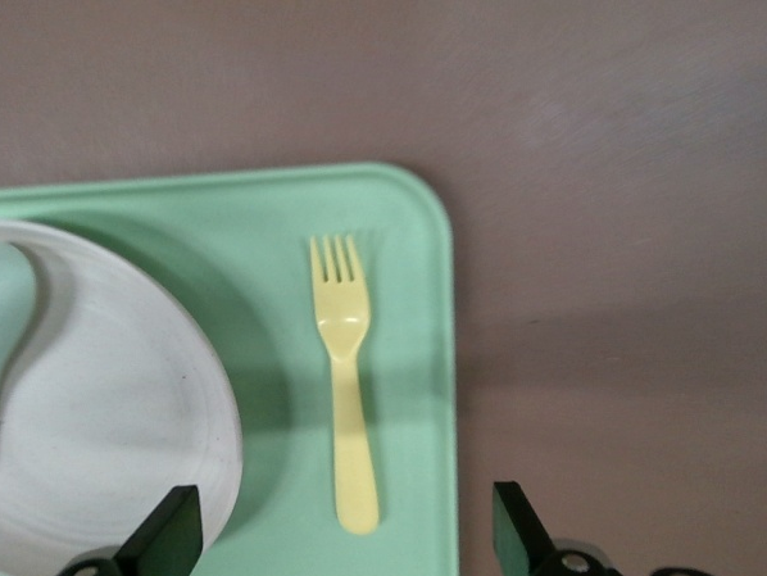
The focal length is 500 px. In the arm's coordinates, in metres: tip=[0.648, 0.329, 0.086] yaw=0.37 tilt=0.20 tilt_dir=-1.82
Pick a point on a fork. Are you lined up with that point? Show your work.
Fork: pixel (344, 371)
Going straight down, the gripper lands at: (376, 384)
Gap right in the image: about -0.015 m
Gap up in the image: about 0.009 m
Image right, in the arm's axes = (cos(yaw), sin(yaw)) = (cos(0.37), sin(0.37)) = (0.932, 0.362)
Image up, in the arm's axes = (-sin(yaw), cos(yaw)) = (-0.362, 0.932)
Move = gap right * image right + gap up * image up = -0.015 * (0.932, 0.362) + 0.009 * (-0.362, 0.932) = (-0.017, 0.003) m
Goal = tip + move = (0.648, 0.329) + (-0.017, 0.003) = (0.631, 0.332) m
Distance to move = sqrt((-0.017)^2 + 0.003^2) = 0.017 m
Lined up (within 0.02 m)? 0.017 < 0.02, so yes
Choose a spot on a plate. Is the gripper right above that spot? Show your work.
Plate: pixel (107, 397)
Going straight down, the gripper lands at: (376, 384)
Gap right in the image: about -0.138 m
Gap up in the image: about -0.009 m
Image right, in the arm's axes = (cos(yaw), sin(yaw)) = (cos(0.37), sin(0.37)) = (0.932, 0.362)
Image up, in the arm's axes = (-sin(yaw), cos(yaw)) = (-0.362, 0.932)
Move = gap right * image right + gap up * image up = -0.138 * (0.932, 0.362) + (-0.009) * (-0.362, 0.932) = (-0.125, -0.058) m
Goal = tip + move = (0.648, 0.329) + (-0.125, -0.058) = (0.523, 0.271) m
Distance to move = sqrt((-0.125)^2 + (-0.058)^2) = 0.138 m
Lined up (within 0.02 m)? 0.138 >= 0.02, so no
